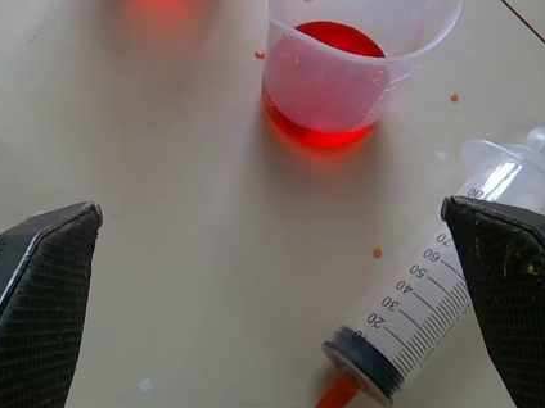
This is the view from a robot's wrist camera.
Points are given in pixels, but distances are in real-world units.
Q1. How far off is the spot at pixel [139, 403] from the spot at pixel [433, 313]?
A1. 13.1cm

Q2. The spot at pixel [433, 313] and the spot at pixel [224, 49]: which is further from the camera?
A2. The spot at pixel [224, 49]

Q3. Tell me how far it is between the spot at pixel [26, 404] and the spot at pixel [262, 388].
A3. 17.6cm

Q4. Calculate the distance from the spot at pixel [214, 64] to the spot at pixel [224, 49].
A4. 1.2cm

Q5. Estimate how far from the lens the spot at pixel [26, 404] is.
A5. 6.5cm

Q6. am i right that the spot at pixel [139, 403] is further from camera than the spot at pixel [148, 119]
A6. No

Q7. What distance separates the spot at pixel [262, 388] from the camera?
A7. 23.0cm

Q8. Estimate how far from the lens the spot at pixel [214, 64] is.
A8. 27.8cm

